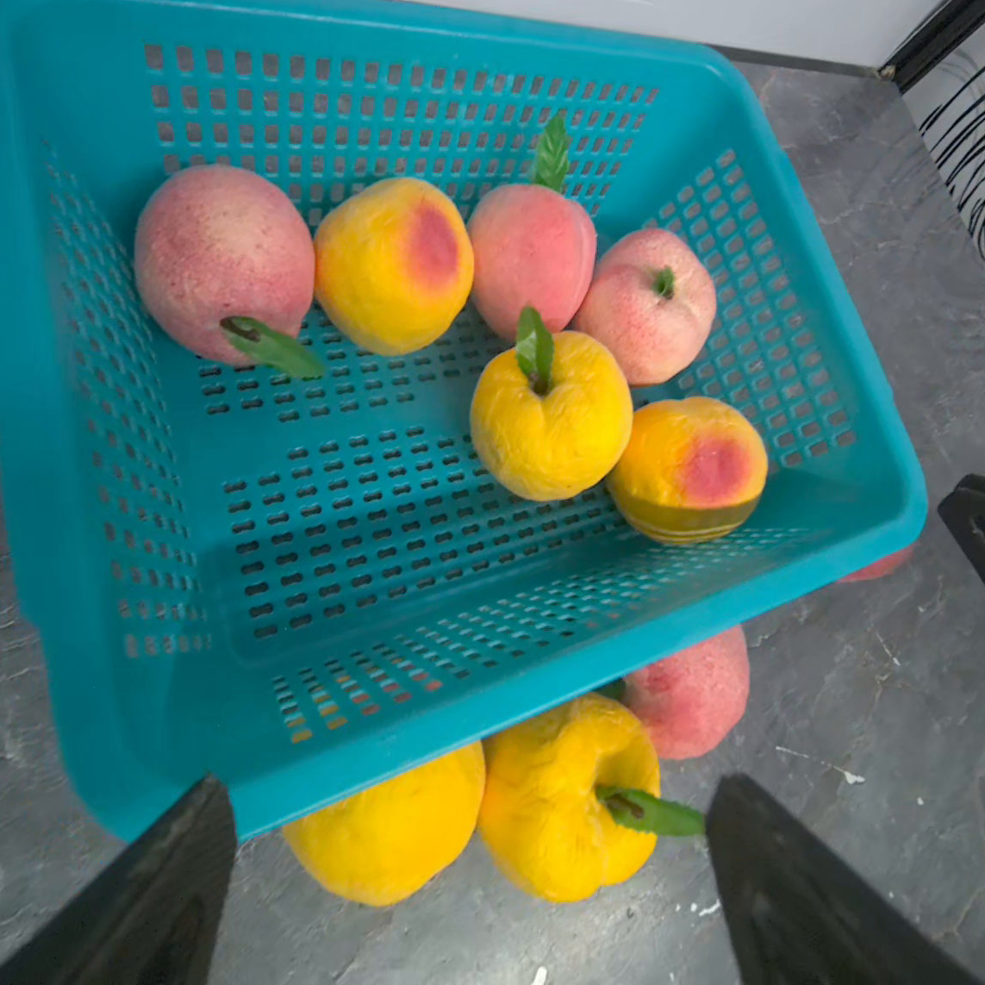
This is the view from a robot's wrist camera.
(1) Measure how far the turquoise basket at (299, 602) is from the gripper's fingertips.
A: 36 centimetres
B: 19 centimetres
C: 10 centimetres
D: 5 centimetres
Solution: B
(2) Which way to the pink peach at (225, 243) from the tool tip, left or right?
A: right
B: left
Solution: B
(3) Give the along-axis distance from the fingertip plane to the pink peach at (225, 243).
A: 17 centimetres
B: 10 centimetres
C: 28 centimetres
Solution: A
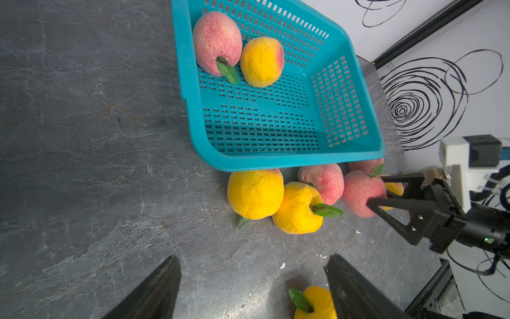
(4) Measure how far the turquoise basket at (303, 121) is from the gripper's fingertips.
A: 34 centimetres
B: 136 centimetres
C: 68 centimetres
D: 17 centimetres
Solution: A
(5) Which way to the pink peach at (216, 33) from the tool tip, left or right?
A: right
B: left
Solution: B
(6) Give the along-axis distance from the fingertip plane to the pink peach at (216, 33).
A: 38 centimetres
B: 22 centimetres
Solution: B
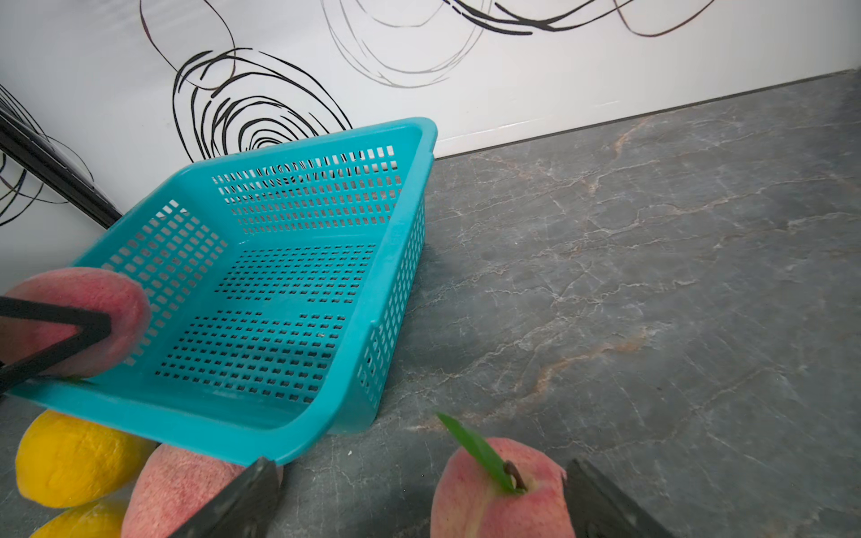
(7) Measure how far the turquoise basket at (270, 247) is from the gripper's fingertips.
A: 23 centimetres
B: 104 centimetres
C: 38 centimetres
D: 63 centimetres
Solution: C
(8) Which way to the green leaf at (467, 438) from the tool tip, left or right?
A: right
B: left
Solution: A
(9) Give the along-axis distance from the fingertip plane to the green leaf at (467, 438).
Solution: 2 centimetres
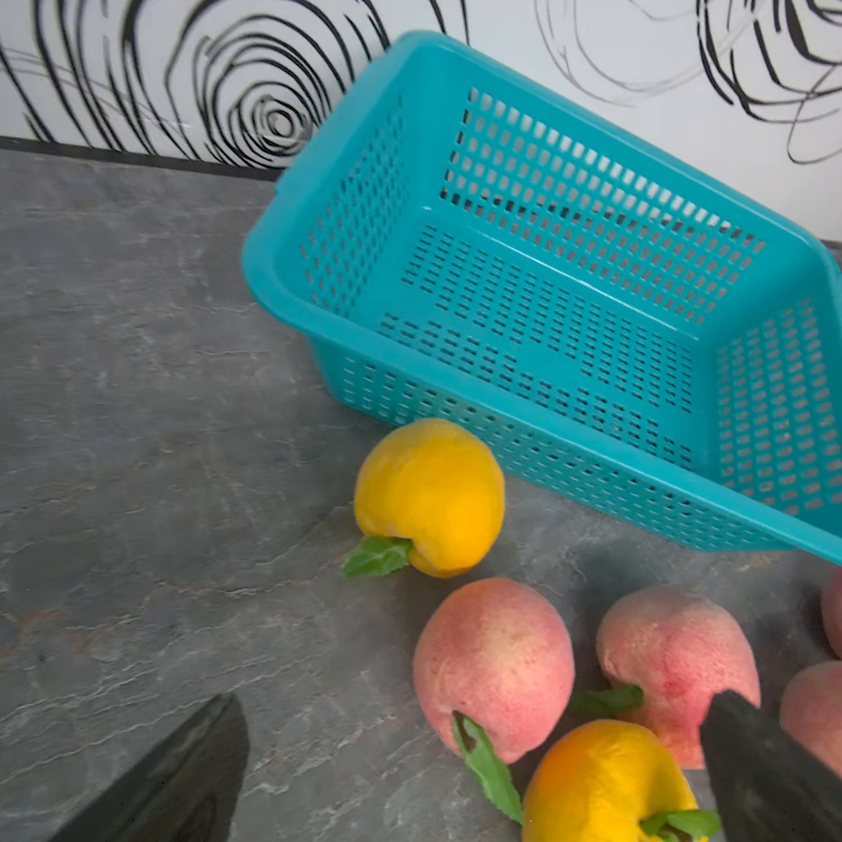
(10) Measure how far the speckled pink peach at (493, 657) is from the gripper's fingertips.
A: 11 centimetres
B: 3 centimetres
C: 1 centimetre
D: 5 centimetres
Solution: A
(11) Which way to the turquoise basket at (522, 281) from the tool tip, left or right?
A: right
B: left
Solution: A
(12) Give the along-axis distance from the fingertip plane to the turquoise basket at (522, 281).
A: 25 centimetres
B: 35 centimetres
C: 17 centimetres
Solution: B
